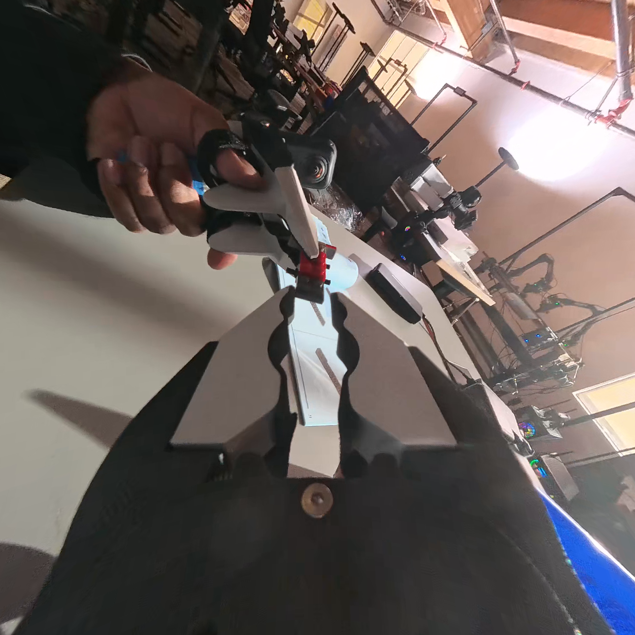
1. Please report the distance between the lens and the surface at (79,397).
0.14m
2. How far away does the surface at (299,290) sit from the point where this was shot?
0.15m
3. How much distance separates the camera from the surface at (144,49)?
2.27m
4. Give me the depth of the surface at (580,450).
2.57m
